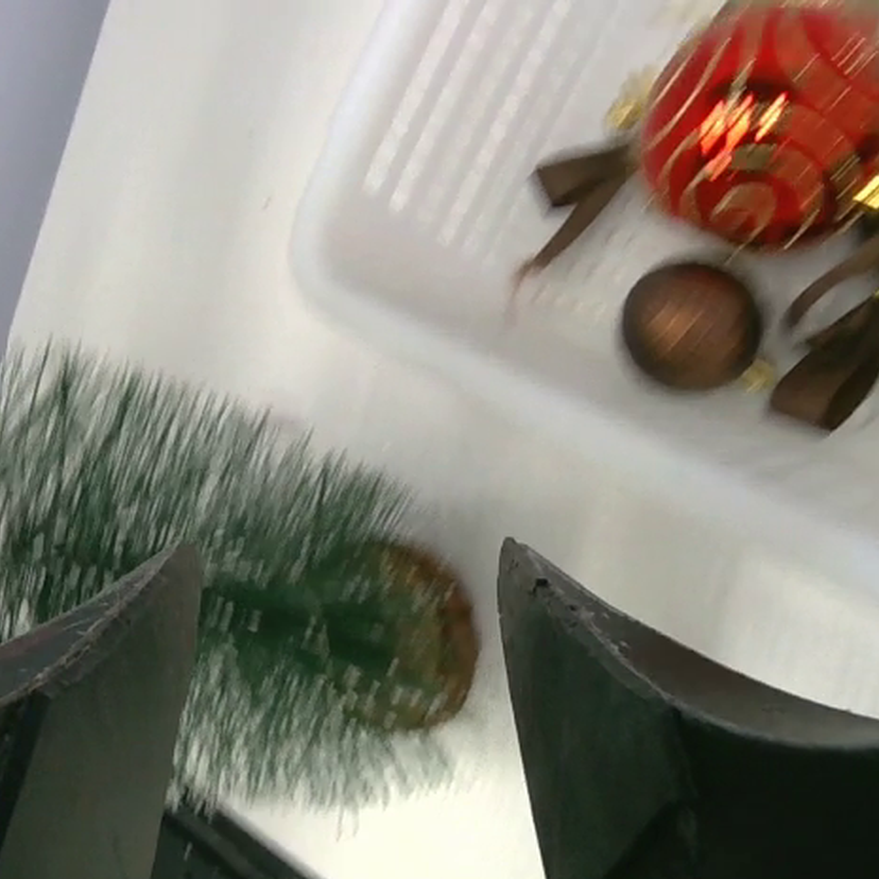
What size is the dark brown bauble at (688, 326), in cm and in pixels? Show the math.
Real size: about 4.4 cm
Edge pixels: (622, 326), (762, 326)
Apparent size = 762 - 622 = 140 px
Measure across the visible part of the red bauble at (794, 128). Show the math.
Real size: about 7.1 cm
Edge pixels: (667, 65), (875, 169)
Apparent size = sqrt((875 - 667)^2 + (169 - 65)^2) = 233 px
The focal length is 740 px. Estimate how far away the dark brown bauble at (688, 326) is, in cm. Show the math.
Distance from the camera = focal length * real size / apparent size = 740 * 4.4 / 140 = 23.3 cm
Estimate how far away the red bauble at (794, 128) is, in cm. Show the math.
Distance from the camera = focal length * real size / apparent size = 740 * 7.1 / 233 = 22.5 cm
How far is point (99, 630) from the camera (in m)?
0.096
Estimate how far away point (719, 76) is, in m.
0.219
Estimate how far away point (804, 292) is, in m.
0.248
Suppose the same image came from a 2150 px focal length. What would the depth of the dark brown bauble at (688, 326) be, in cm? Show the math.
Distance from the camera = focal length * real size / apparent size = 2150 * 4.4 / 140 = 67.6 cm
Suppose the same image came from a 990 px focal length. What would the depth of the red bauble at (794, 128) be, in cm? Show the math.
Distance from the camera = focal length * real size / apparent size = 990 * 7.1 / 233 = 30.2 cm
